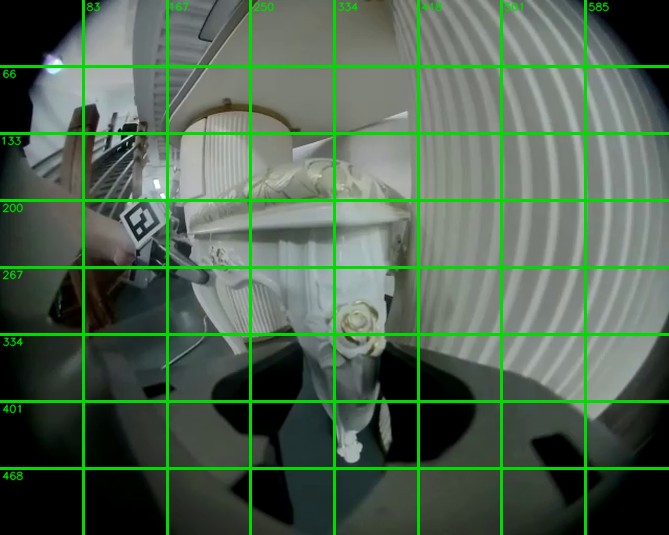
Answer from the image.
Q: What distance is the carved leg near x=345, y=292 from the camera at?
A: 7.4cm
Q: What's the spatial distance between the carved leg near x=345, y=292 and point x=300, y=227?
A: 3.7cm
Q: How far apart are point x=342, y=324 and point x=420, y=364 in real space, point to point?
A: 4.3cm
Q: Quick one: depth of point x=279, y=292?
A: 10.6cm
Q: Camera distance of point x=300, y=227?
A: 7.1cm
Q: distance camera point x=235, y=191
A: 10.3cm
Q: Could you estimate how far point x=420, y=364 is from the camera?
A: 6.3cm
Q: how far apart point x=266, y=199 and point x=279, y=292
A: 6.2cm
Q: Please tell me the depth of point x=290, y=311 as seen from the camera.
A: 9.5cm
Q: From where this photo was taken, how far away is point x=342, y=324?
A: 6.8cm
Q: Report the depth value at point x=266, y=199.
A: 8.3cm
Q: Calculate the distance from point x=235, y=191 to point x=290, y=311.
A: 10.0cm
